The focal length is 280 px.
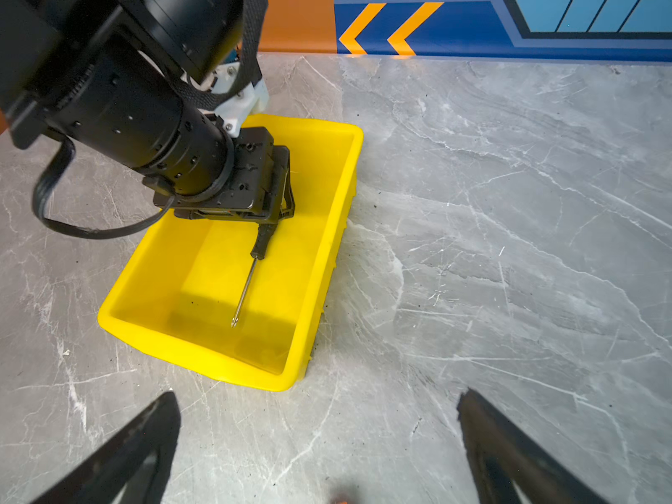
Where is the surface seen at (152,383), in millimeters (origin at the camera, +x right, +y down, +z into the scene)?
(-184, 123, 273)

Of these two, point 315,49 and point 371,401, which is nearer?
point 371,401

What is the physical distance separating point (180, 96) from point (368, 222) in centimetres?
21.8

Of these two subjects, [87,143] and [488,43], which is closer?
[87,143]

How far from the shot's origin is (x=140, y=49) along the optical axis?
0.447 ft

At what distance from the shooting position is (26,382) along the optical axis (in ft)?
0.93

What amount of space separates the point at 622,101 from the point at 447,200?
0.26m

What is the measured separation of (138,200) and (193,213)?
0.649 ft

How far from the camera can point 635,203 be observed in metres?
0.31

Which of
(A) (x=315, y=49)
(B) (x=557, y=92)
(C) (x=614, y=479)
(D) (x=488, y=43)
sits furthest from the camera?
(A) (x=315, y=49)

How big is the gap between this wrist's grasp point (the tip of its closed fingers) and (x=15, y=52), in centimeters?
16.3

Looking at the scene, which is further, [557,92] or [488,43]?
[488,43]

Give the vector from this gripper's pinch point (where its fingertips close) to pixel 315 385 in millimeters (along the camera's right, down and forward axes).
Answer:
(-15, 65, 166)

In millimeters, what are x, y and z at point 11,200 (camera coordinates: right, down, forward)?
(-499, -73, 403)

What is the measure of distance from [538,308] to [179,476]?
1.153ft

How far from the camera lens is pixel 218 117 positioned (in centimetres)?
21.2

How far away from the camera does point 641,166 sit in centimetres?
32.9

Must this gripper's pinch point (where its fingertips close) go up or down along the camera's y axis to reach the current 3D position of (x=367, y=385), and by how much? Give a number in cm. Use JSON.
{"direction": "down", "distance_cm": 6.3}

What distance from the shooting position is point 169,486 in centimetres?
23.7

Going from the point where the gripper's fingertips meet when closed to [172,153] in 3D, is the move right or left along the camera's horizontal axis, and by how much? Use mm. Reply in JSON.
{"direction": "left", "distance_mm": 95}

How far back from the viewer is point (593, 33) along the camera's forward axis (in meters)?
0.41

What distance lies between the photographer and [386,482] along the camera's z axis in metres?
0.23

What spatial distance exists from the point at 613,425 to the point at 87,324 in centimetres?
50.6

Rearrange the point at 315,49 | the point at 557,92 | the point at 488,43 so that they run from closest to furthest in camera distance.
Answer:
1. the point at 557,92
2. the point at 488,43
3. the point at 315,49

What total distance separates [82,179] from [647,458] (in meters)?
0.69

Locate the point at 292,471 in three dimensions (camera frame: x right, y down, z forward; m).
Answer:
(-0.037, 0.170, 0.235)

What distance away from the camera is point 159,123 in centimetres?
15.2
